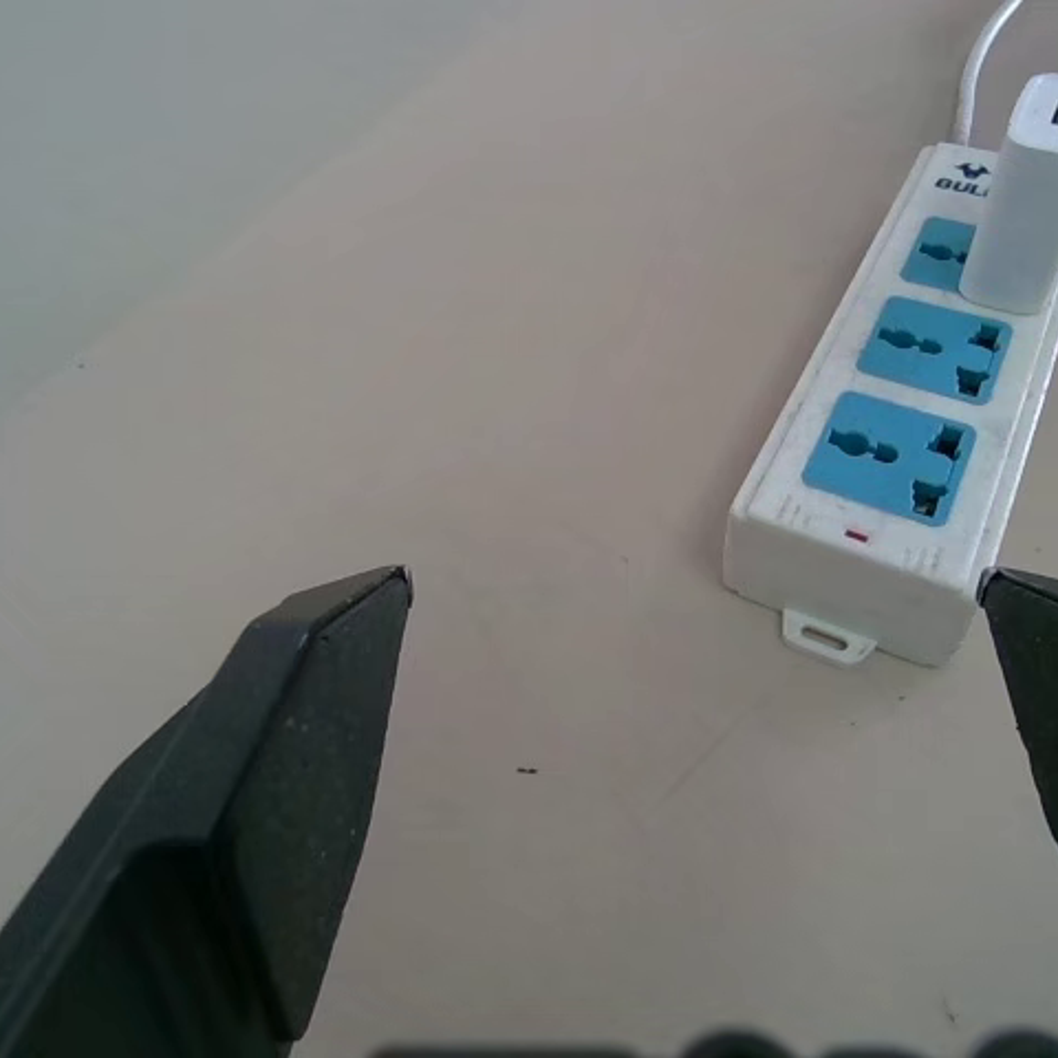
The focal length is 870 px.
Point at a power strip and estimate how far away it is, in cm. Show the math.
Position in the image: (867, 519)
Endpoints: (807, 369), (1027, 442)
Apparent size = √((1027 − 807)² + (442 − 369)²) = 232 px
Physical size ≈ 5.6 cm
Depth = focal length × physical size / apparent size = 870 × 5.6 / 232 = 21.0 cm
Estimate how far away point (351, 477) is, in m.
0.26
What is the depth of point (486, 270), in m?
0.31
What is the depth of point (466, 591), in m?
0.23
